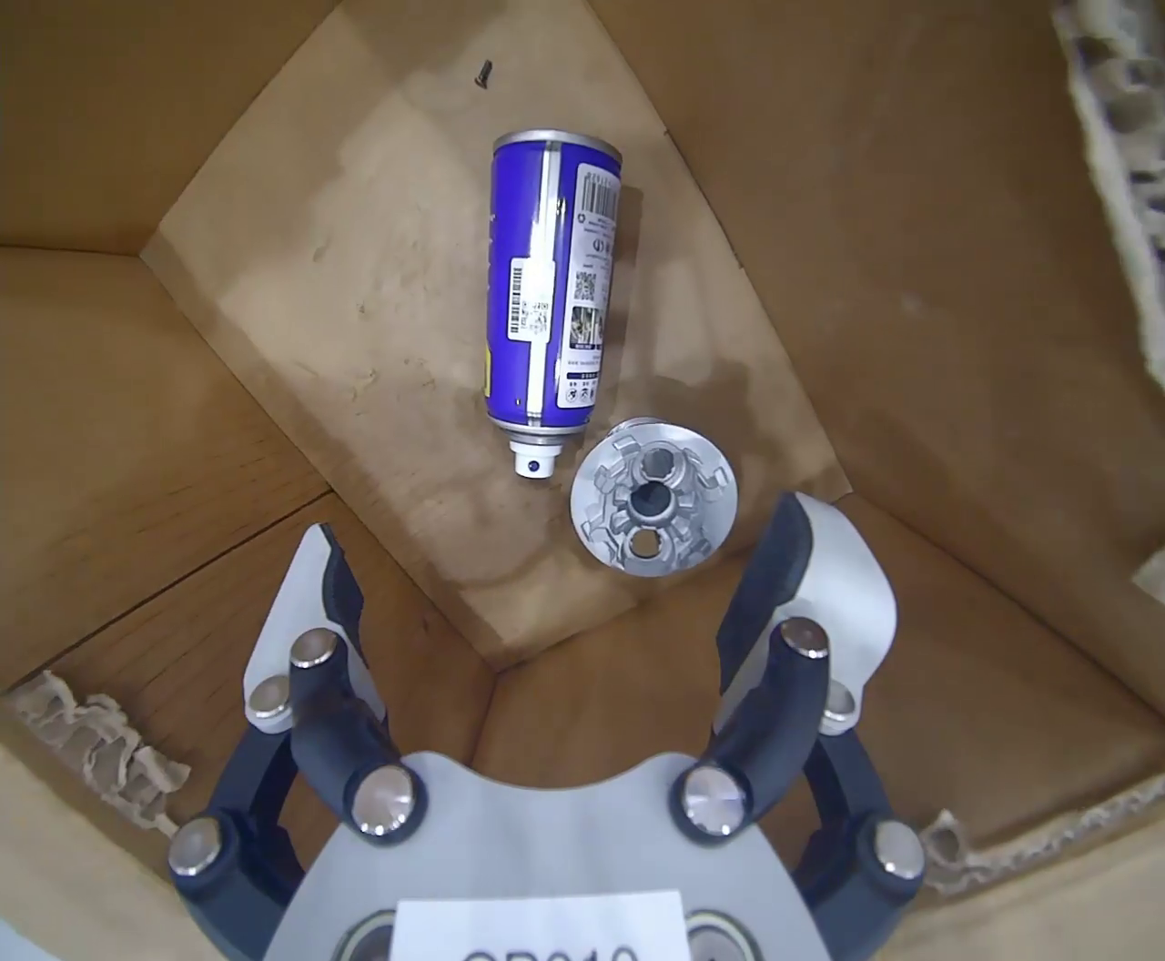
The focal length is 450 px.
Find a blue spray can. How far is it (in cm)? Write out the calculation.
Pixel: (550, 302)
Opposite edges: (545, 477), (557, 131)
Size in the image = sqrt((557 - 545)**2 + (477 - 131)**2) = 346 px
Physical size ~ 12.1 cm
Depth = focal length * physical size / size in the image = 450 * 12.1 / 346 = 15.7 cm
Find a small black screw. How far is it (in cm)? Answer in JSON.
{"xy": [484, 71], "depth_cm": 16.1}
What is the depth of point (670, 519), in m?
0.157
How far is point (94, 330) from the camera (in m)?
0.165
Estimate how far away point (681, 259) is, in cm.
17.8
